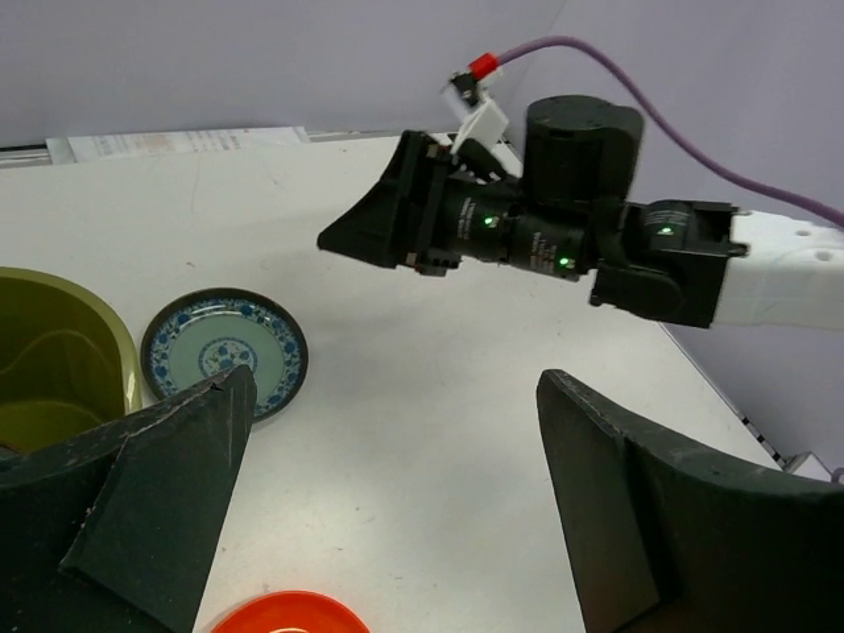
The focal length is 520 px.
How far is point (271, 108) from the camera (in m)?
0.711
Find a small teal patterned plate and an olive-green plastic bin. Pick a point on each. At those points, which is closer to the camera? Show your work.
Small teal patterned plate: pixel (212, 330), depth: about 50.9 cm
Olive-green plastic bin: pixel (69, 356), depth: about 36.0 cm
Depths: 36.0 < 50.9
Answer: olive-green plastic bin
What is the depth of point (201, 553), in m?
0.114
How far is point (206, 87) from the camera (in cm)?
63.6
